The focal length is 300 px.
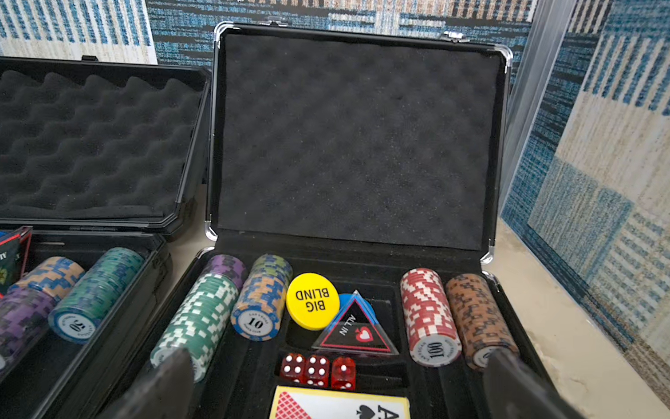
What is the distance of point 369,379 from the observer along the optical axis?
0.231 m

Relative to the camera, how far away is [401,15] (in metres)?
0.425

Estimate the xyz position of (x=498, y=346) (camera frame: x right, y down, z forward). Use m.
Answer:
(0.127, 0.098, 0.230)

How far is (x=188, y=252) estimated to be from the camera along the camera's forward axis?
1.175 ft

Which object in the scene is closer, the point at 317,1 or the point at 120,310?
the point at 120,310

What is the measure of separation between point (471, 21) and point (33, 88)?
0.595 meters

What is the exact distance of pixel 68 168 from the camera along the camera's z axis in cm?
35.4

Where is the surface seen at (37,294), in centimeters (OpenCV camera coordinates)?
(-23.7, 6.3, 24.7)

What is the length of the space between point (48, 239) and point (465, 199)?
0.417 metres

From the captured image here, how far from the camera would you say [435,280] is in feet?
0.903

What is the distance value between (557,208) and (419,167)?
0.245 m

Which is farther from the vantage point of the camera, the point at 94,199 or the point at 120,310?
the point at 94,199

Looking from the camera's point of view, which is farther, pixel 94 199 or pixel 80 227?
pixel 94 199

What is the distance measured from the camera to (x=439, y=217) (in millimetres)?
319

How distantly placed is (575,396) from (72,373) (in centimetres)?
36.5

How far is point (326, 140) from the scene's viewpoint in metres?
0.318

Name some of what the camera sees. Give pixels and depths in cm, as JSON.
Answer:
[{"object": "triangular marker", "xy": [353, 329], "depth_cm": 25.6}, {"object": "silver-cornered poker set case", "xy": [359, 145], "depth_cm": 31.7}, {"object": "yellow button", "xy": [312, 301], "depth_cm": 27.0}]

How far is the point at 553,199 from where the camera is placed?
41.7cm
